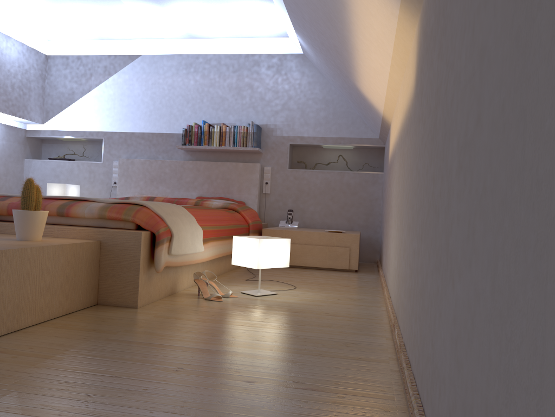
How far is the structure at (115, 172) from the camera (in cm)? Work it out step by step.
Edges: (116, 160), (114, 183)
True span ≈ 26.4 cm
Span in pixels = √((116 - 114)² + (183 - 160)²) = 23 px
Focal length ≈ 480 px
Distance from the camera = focal length × true span / span in pixels = 480 × 26.4 / 23 = 551.0 cm
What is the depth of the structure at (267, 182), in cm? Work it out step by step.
Edges: (267, 167), (266, 193)
True span ≈ 29.4 cm
Span in pixels = √((267 - 266)² + (193 - 167)²) = 26 px
Distance from the camera = focal length × true span / span in pixels = 480 × 29.4 / 26 = 542.8 cm
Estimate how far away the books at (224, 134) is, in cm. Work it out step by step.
Edges: (225, 124), (223, 146)
True span ≈ 23.8 cm
Span in pixels = √((225 - 223)² + (146 - 124)²) = 22 px
Distance from the camera = focal length × true span / span in pixels = 480 × 23.8 / 22 = 519.3 cm
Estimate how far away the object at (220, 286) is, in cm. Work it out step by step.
Edges: (203, 271), (230, 298)
True span ≈ 21.5 cm
Span in pixels = √((230 - 203)² + (298 - 271)²) = 38 px
Distance from the camera = focal length × true span / span in pixels = 480 × 21.5 / 38 = 271.6 cm
